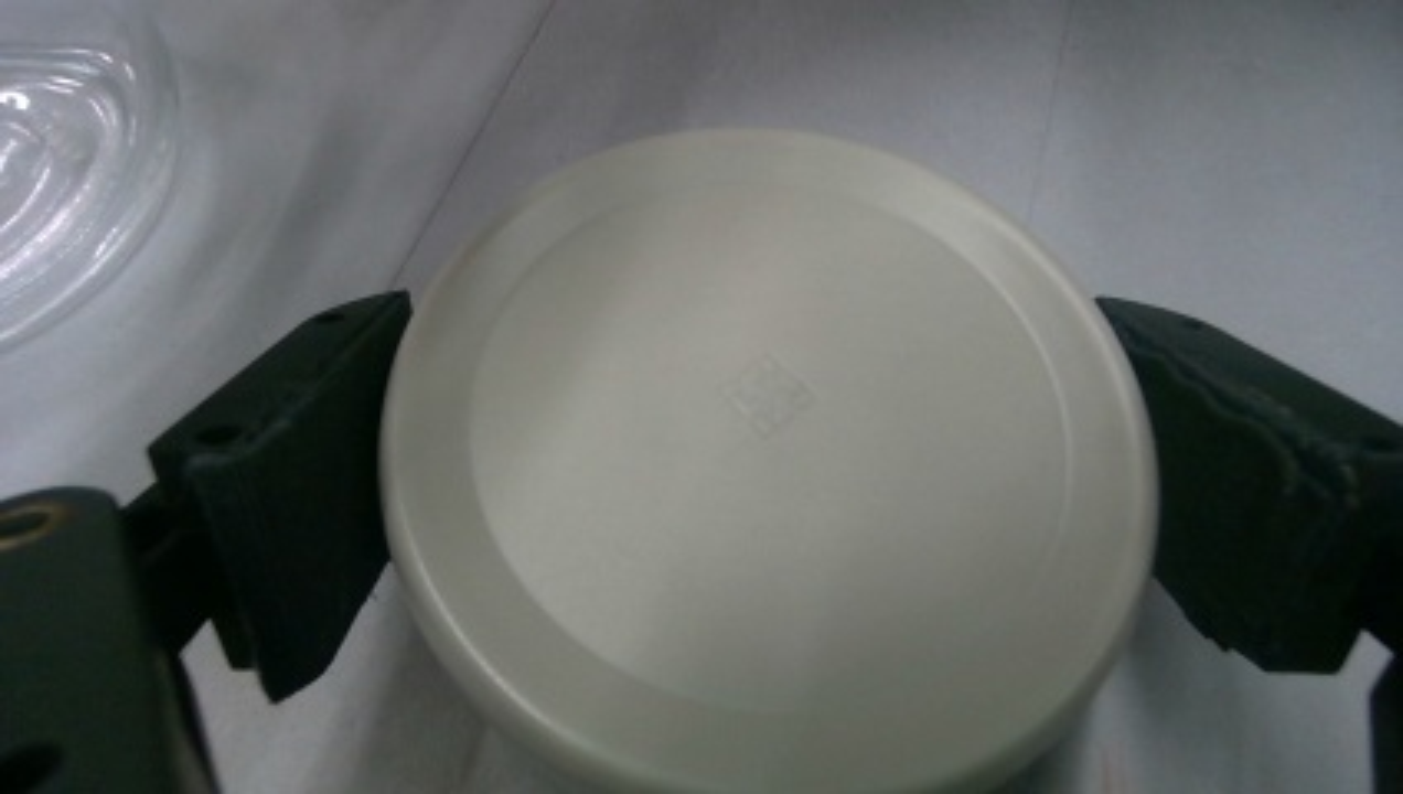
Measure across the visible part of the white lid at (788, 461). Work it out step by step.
Actual size ≈ 7.6 cm
Edge pixels: (382, 461), (1153, 461)
Size in pixels = 1153 − 382 = 771 px
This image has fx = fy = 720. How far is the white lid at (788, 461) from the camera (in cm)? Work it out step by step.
Depth = focal length × actual size / size in pixels = 720 × 7.6 / 771 = 7.1 cm
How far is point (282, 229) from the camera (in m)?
0.118
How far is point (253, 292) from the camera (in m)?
0.113
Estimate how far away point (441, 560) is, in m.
0.065
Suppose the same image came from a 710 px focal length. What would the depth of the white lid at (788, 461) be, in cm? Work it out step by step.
Depth = focal length × actual size / size in pixels = 710 × 7.6 / 771 = 7.0 cm
